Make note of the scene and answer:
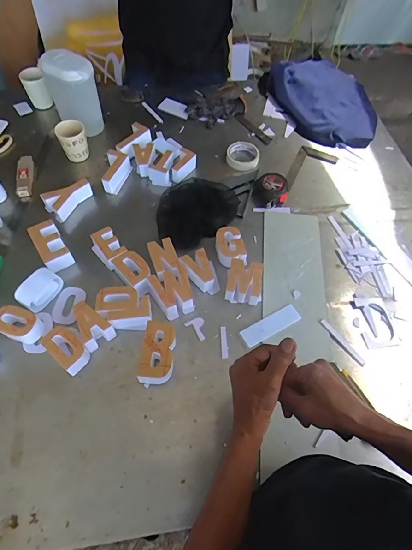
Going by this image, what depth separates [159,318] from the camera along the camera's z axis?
0.719m

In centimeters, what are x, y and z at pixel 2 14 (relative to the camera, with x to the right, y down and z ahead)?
(-93.5, -119.3, 155.1)

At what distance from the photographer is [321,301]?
0.746 metres

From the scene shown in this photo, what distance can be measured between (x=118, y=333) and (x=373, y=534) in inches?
20.63

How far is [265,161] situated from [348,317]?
0.481m

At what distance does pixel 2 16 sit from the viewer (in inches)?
61.17

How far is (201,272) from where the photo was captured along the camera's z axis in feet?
2.368

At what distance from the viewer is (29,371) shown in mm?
636

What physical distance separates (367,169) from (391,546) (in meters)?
0.948

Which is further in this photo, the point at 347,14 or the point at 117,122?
the point at 347,14

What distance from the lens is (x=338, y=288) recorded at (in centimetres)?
77.6

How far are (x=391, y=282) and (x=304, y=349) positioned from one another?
0.276 metres

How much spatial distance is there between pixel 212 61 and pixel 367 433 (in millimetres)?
1103

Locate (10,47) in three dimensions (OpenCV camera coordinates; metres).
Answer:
(-0.950, -1.105, 1.639)

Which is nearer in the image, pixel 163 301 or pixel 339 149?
pixel 163 301

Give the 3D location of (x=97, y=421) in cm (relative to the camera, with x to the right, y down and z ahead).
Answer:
(-19.1, 25.7, 59.1)

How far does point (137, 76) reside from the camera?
1.110 meters

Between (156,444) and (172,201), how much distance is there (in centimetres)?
53.6

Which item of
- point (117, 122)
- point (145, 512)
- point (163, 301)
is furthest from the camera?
point (117, 122)

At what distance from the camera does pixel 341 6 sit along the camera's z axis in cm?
200.0

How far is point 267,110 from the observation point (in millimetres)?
1062

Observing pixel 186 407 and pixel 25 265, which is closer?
pixel 186 407

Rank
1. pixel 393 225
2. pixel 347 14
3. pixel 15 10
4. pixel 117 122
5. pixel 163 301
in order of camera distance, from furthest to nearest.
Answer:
1. pixel 347 14
2. pixel 15 10
3. pixel 117 122
4. pixel 393 225
5. pixel 163 301
